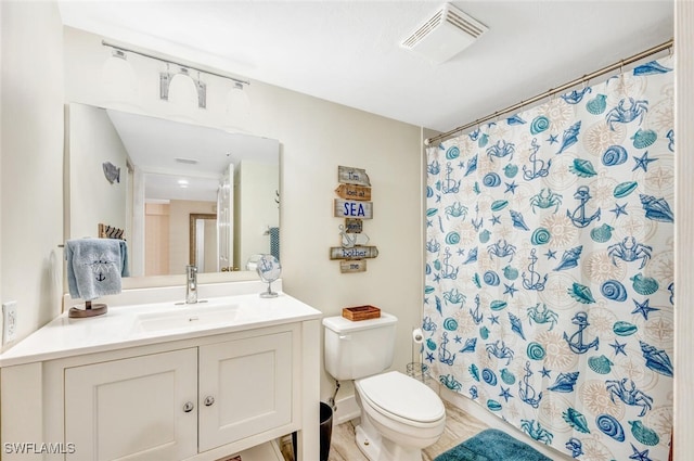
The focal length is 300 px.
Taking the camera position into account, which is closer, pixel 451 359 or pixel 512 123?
pixel 512 123

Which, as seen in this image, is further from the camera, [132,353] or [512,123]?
[512,123]

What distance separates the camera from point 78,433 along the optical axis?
921mm

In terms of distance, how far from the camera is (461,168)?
7.09ft

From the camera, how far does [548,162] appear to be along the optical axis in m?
1.64

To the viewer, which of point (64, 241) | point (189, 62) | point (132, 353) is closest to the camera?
point (132, 353)

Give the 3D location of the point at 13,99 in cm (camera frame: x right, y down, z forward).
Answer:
(-102, -40, 91)

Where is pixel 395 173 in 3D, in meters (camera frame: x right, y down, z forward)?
(0.39, -0.46, 2.39)

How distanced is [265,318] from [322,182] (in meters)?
1.07

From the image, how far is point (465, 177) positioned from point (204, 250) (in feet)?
5.86

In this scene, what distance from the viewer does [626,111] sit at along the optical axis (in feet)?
4.44

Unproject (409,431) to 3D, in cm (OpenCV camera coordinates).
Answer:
(29, 94, 139)

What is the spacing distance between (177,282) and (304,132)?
3.88 ft

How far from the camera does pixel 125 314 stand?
1312 millimetres

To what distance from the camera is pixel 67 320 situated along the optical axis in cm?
120

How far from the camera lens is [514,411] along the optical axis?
71.3 inches

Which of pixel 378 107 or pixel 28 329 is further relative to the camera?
pixel 378 107

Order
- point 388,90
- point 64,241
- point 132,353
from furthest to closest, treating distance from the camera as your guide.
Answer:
point 388,90, point 64,241, point 132,353

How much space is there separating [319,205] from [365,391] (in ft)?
3.82

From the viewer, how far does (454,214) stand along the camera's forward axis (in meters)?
2.21

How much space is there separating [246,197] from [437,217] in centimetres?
146

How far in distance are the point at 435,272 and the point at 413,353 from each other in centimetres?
71

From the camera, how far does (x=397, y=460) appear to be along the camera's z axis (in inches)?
59.7
